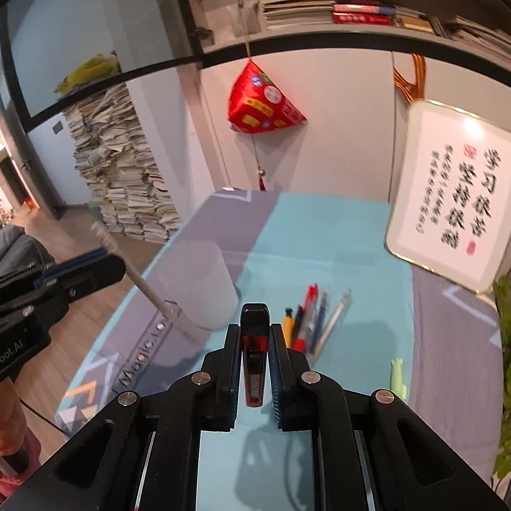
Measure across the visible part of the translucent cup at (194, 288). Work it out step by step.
Real size ≈ 7.1 cm
Edges: (176, 302), (226, 266)
Size in pixels = √((226 - 176)² + (302 - 266)²) = 62 px
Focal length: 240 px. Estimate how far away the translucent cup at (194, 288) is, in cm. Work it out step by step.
Distance = focal length · real size / size in pixels = 240 · 7.1 / 62 = 27.5 cm
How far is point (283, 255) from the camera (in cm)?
37.3
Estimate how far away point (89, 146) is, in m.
1.005
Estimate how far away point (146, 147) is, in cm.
83.6
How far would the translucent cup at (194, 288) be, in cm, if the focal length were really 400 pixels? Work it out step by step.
Distance = focal length · real size / size in pixels = 400 · 7.1 / 62 = 45.8 cm
